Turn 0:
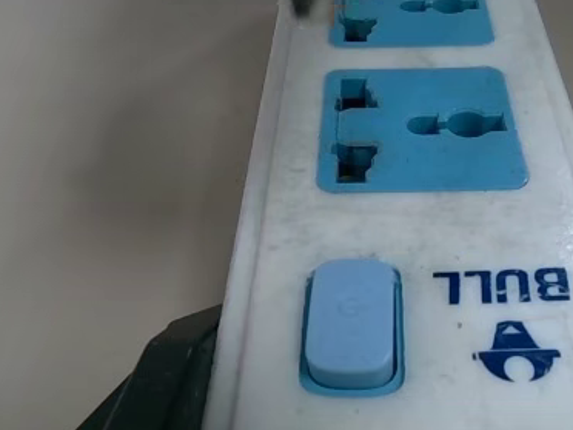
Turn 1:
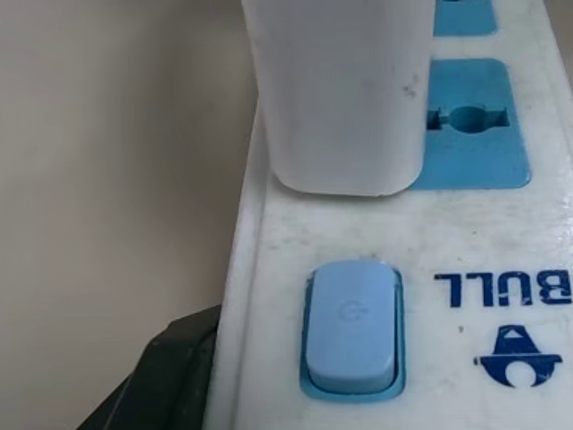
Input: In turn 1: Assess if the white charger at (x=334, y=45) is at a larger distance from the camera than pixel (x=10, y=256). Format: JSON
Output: {"result": false}
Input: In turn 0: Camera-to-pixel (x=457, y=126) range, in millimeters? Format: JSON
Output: {"result_mm": 107}
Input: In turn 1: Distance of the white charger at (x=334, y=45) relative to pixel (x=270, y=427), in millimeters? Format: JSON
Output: {"result_mm": 47}
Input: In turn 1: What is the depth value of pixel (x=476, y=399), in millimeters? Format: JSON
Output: {"result_mm": 71}
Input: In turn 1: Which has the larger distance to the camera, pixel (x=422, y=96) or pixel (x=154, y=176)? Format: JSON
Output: {"result": "pixel (x=154, y=176)"}
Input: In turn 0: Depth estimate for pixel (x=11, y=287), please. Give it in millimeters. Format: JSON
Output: {"result_mm": 132}
